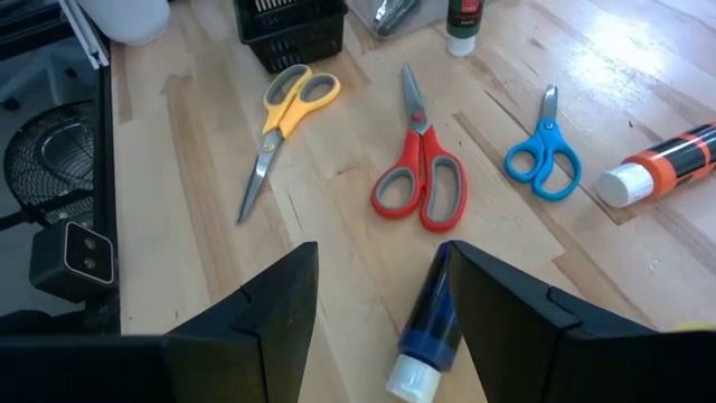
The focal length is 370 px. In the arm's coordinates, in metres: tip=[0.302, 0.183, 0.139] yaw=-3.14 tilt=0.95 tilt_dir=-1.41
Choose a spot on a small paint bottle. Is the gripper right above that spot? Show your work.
Small paint bottle: pixel (677, 161)
Going straight down, the gripper lands at: (418, 343)
Error right in the picture ≈ 0.186 m
Error up in the picture ≈ 0.114 m
Picture right, in the arm's axes = (cos(yaw), sin(yaw)) = (cos(-3.14), sin(-3.14)) = (-1.000, -0.002)
Picture up, in the arm's axes = (-sin(yaw), cos(yaw)) = (0.002, -1.000)
Move = error right * picture right + error up * picture up = 0.186 * (-1.000, -0.002) + 0.114 * (0.002, -1.000) = (-0.186, -0.114) m
Target = tip + move = (0.302, 0.183) + (-0.186, -0.114) = (0.116, 0.069) m
Length of the move = sqrt((-0.186)^2 + (-0.114)^2) = 0.218 m
Lined up (within 0.02 m)? 0.218 >= 0.02, so no
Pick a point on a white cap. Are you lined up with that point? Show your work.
White cap: pixel (624, 185)
Going straight down, the gripper lands at: (418, 343)
Error right in the picture ≈ 0.148 m
Error up in the picture ≈ 0.099 m
Picture right, in the arm's axes = (cos(yaw), sin(yaw)) = (cos(-3.14), sin(-3.14)) = (-1.000, -0.002)
Picture up, in the arm's axes = (-sin(yaw), cos(yaw)) = (0.002, -1.000)
Move = error right * picture right + error up * picture up = 0.148 * (-1.000, -0.002) + 0.099 * (0.002, -1.000) = (-0.148, -0.099) m
Target = tip + move = (0.302, 0.183) + (-0.148, -0.099) = (0.154, 0.084) m
Length of the move = sqrt((-0.148)^2 + (-0.099)^2) = 0.178 m
Lined up (within 0.02 m)? 0.178 >= 0.02, so no
